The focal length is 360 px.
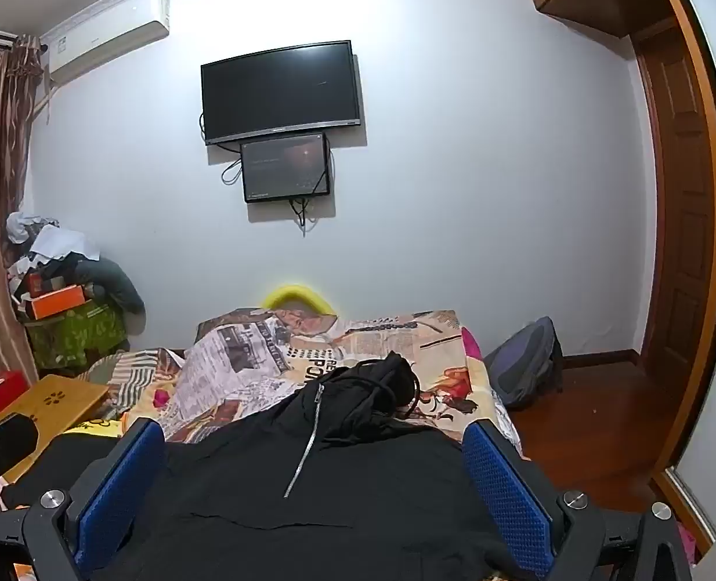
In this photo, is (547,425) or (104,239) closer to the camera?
(547,425)

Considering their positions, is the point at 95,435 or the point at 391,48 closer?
the point at 95,435

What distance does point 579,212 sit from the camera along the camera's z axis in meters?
1.599

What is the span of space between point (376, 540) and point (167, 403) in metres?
0.643

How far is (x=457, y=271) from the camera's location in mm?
1691

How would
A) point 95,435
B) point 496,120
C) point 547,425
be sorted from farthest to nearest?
point 496,120, point 547,425, point 95,435

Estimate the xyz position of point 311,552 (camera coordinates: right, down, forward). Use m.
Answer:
(-0.040, 0.269, 0.294)

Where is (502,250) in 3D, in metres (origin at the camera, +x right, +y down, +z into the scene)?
(0.717, -0.204, 1.660)

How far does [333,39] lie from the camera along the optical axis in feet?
4.591

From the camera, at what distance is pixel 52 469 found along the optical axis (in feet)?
1.338

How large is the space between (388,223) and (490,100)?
818 millimetres

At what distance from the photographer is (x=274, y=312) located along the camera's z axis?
1.030 m

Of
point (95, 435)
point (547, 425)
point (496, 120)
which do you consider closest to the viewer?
point (95, 435)

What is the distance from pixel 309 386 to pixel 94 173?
1.850 metres

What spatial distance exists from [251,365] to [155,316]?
123.2 centimetres

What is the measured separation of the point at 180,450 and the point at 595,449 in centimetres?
150.5

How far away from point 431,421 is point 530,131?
152.5cm

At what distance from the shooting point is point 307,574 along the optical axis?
0.860 feet

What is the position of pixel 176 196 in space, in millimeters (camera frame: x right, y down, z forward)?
(-889, -492, 1579)

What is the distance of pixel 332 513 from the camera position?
1.185ft

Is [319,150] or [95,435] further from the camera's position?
[319,150]

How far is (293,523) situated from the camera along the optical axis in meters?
0.350

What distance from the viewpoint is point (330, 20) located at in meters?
1.372
